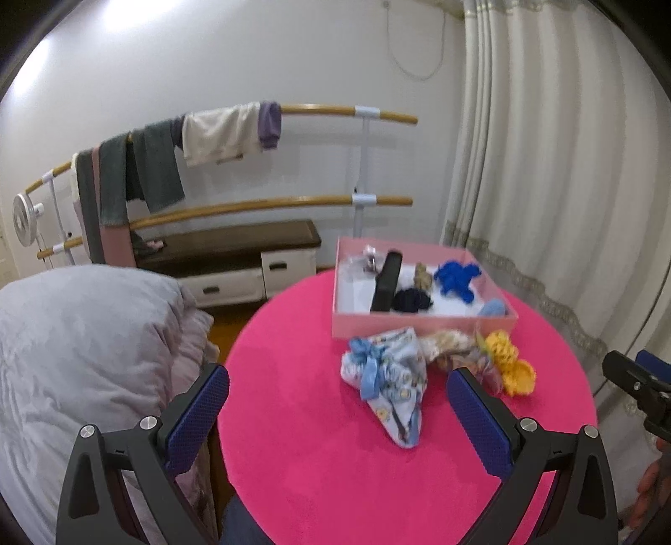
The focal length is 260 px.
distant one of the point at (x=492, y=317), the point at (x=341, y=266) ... point at (x=341, y=266)
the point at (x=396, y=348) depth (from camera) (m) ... 0.268
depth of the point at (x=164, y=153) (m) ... 0.874
